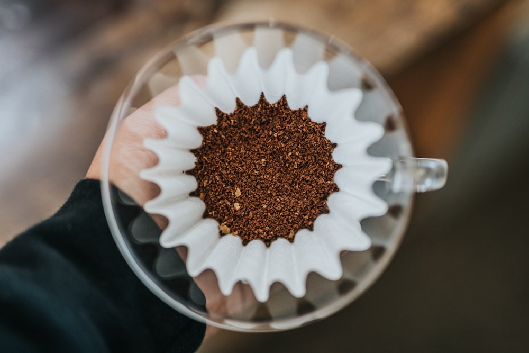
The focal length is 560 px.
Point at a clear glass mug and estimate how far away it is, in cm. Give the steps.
Location: (387, 185)
Opposite edges: (183, 312), (353, 50)
Apparent size = sqrt((353 - 183)**2 + (312 - 50)**2) = 312 px
Real size ~ 11.7 cm
Depth = focal length * real size / apparent size = 560 * 11.7 / 312 = 21.0 cm
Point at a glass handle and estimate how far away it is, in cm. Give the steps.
Location: (417, 174)
Opposite edges: (379, 179), (447, 172)
Apparent size = sqrt((447 - 379)**2 + (179 - 172)**2) = 68 px
Real size ~ 2.7 cm
Depth = focal length * real size / apparent size = 560 * 2.7 / 68 = 22.2 cm
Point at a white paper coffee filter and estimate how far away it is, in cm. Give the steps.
Location: (280, 250)
Opposite edges: (218, 57), (303, 295)
Apparent size = sqrt((303 - 218)**2 + (295 - 57)**2) = 253 px
Real size ~ 9.5 cm
Depth = focal length * real size / apparent size = 560 * 9.5 / 253 = 21.0 cm
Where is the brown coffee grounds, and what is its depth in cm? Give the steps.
Location: (264, 171)
Opposite edges: (192, 195), (335, 145)
Apparent size = sqrt((335 - 192)**2 + (195 - 145)**2) = 151 px
Real size ~ 6.0 cm
Depth = focal length * real size / apparent size = 560 * 6.0 / 151 = 22.3 cm
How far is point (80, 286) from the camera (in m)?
0.214
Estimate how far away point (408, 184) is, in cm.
20.8
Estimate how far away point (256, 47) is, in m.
0.210
